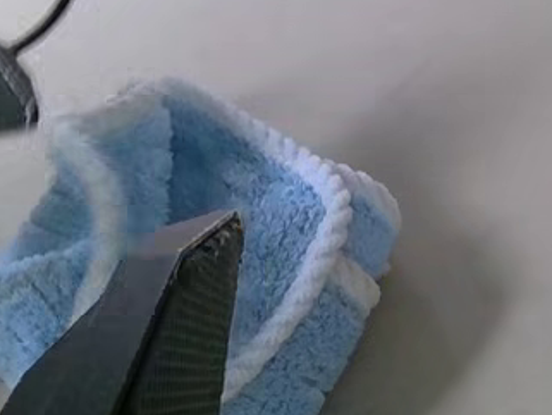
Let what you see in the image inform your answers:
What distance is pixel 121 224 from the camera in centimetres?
21.0

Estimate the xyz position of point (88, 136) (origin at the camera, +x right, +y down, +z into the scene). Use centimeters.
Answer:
(-5.7, -2.2, 21.7)

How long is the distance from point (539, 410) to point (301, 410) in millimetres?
61

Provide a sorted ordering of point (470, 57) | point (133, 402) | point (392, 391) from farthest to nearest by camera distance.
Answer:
1. point (470, 57)
2. point (392, 391)
3. point (133, 402)

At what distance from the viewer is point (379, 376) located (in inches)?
7.73

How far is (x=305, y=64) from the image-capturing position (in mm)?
322

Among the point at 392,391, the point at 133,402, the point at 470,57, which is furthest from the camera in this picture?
the point at 470,57

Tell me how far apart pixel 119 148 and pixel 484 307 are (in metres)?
0.121

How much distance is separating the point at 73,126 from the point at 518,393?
15.2cm

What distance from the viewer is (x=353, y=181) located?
194 millimetres

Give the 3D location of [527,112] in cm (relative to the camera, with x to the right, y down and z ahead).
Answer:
(8.8, -3.3, 23.0)

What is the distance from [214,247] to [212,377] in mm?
17

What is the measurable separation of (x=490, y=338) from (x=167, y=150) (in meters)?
0.119

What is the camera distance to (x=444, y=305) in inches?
7.83

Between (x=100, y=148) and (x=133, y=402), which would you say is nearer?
(x=133, y=402)

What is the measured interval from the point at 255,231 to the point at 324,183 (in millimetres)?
32

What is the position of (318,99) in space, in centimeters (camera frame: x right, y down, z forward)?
(1.9, -4.8, 29.7)

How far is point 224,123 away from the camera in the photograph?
224 millimetres

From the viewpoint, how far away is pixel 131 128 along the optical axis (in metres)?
0.222

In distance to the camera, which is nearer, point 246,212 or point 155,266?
point 155,266

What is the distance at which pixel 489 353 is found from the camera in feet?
0.600

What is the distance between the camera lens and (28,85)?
0.203 m

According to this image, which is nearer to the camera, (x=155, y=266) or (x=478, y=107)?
(x=155, y=266)
